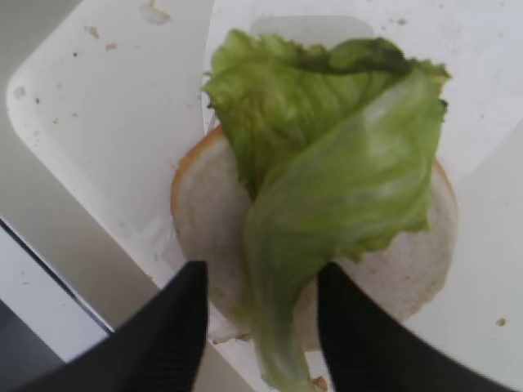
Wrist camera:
> left or right of the jaws: the lettuce
right
> Looking at the wrist feed, should the fingers be moved up or down to point at the lettuce?
up
